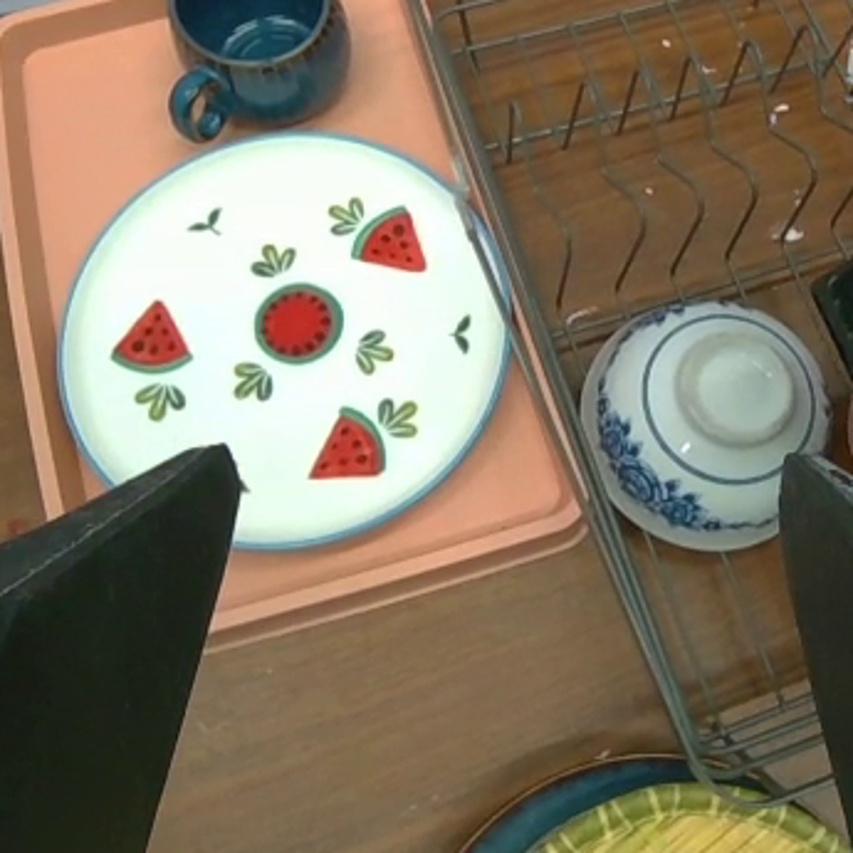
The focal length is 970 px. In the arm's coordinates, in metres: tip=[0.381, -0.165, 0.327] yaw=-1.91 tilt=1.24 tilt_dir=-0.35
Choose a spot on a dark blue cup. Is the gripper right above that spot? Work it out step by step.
Dark blue cup: pixel (253, 16)
Where the gripper would land: (501, 630)
Error right in the image ≈ -0.136 m
Error up in the image ≈ 0.299 m
Image right, in the arm's axes = (cos(yaw), sin(yaw)) = (cos(-1.91), sin(-1.91)) = (-0.333, -0.943)
Image up, in the arm's axes = (-sin(yaw), cos(yaw)) = (0.943, -0.333)
Move = error right * image right + error up * image up = -0.136 * (-0.333, -0.943) + 0.299 * (0.943, -0.333) = (0.327, 0.029) m
New position = tip + move = (0.381, -0.165) + (0.327, 0.029) = (0.708, -0.136) m
Distance to move = sqrt(0.327^2 + 0.029^2) = 0.328 m
Lined up (within 0.02 m)? 0.328 >= 0.02, so no
